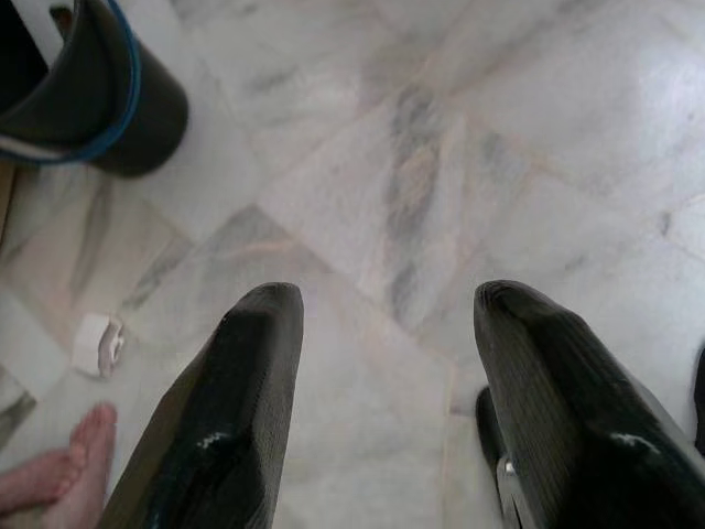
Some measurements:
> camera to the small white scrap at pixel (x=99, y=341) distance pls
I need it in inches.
about 30.9 inches
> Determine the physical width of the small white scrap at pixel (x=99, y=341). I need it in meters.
about 0.089 meters
